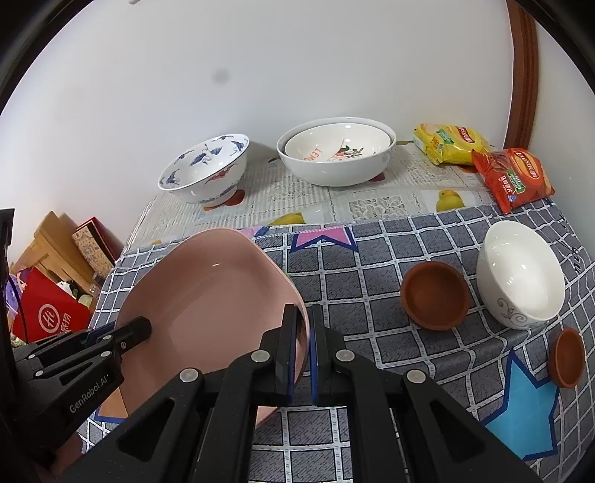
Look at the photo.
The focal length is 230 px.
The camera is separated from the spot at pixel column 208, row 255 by 16.9 centimetres.
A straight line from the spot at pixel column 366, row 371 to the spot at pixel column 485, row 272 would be 17.6 centimetres long.
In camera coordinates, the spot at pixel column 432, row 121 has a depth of 39.7 centimetres.
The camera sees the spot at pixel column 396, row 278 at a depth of 23.3 centimetres.
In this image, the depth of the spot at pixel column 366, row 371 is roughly 6.8 centimetres.
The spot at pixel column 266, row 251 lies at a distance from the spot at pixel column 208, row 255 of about 11.9 centimetres.
